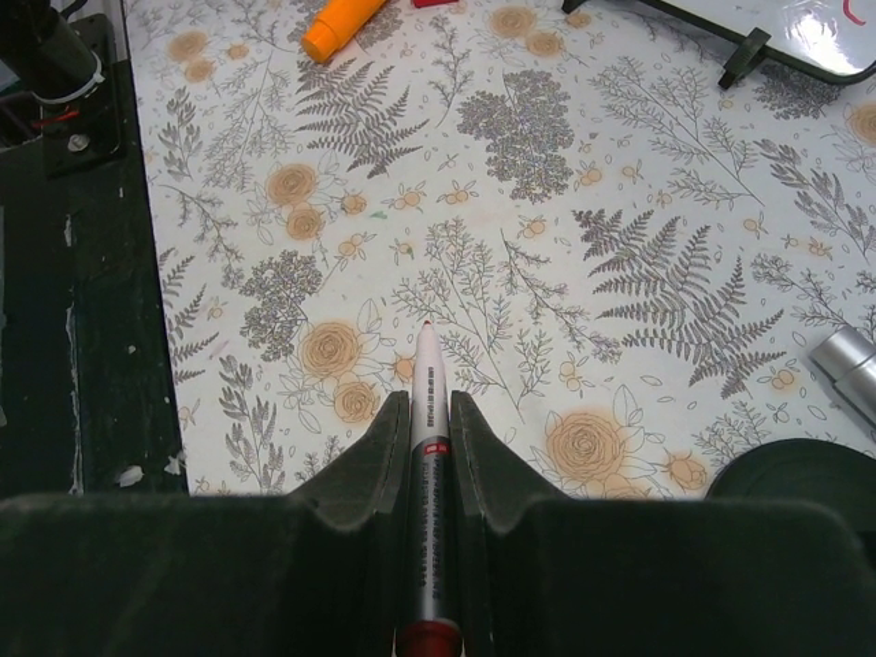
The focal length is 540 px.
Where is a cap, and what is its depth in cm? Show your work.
Pixel: (320, 41)
Edge pixels: (307, 54), (332, 30)
Size in the image = sqrt((332 - 307)^2 + (54 - 30)^2) = 35 px
True size: about 2.9 cm
Depth = focal length * true size / size in the image = 540 * 2.9 / 35 = 44.7 cm
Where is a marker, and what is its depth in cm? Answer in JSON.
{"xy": [427, 633], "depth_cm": 7.9}
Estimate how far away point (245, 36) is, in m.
0.497
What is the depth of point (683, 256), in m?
0.350
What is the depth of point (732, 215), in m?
0.358
